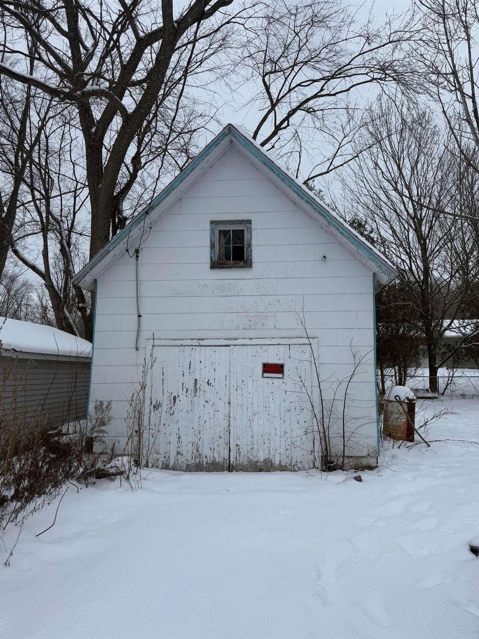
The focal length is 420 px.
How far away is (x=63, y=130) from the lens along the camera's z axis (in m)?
15.4

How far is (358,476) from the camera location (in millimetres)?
5922

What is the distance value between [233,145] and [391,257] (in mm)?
12595

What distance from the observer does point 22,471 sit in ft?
15.5

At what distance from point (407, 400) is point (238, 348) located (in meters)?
3.98

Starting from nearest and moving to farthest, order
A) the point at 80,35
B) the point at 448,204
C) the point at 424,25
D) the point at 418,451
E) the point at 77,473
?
the point at 77,473
the point at 418,451
the point at 424,25
the point at 80,35
the point at 448,204

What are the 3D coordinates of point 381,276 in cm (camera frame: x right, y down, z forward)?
(230, -70, 682)

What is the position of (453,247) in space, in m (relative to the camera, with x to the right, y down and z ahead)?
(8.33, -2.81, 16.45)

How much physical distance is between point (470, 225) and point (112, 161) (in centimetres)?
1264

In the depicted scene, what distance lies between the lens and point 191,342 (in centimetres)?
693

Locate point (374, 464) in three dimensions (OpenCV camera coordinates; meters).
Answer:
(2.09, 2.24, 6.54)

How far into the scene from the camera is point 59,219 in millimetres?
14289

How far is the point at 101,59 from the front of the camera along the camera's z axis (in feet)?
34.5

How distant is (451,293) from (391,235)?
3.52 metres

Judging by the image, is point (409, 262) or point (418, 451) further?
point (409, 262)

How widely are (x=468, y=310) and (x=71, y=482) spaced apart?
56.6ft

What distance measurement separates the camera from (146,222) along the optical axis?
7129 mm

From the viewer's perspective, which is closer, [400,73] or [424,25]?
[424,25]

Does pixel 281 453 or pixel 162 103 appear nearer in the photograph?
pixel 281 453

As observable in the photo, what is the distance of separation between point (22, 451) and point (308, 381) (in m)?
4.06

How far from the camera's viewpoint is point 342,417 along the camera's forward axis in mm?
6656

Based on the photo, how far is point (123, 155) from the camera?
38.9ft

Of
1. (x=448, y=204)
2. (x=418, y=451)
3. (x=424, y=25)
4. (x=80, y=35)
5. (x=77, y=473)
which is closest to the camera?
(x=77, y=473)
